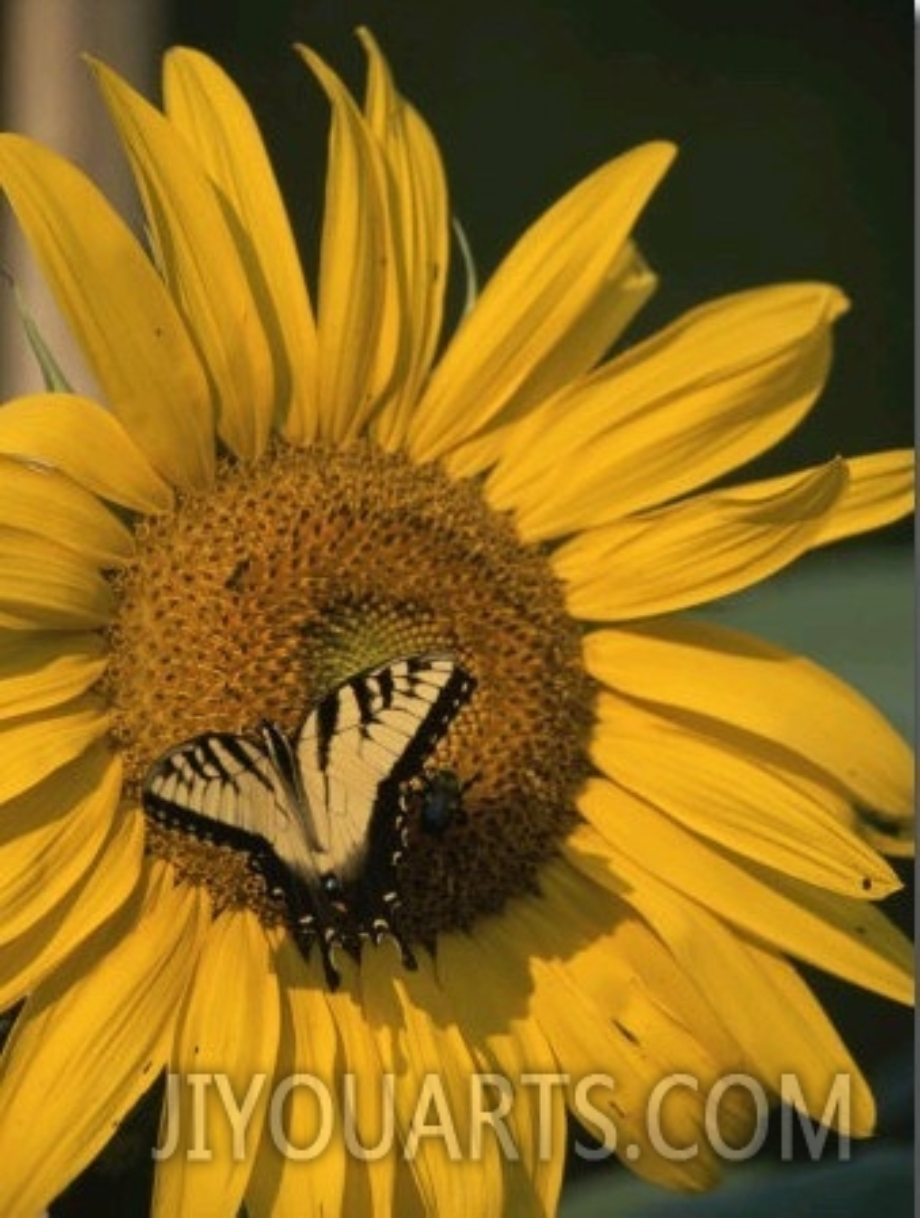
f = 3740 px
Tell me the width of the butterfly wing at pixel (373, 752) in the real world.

2.4 cm

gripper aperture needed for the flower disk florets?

10.0 cm

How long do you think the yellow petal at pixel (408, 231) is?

8.4 cm

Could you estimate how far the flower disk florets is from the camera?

76.3 cm

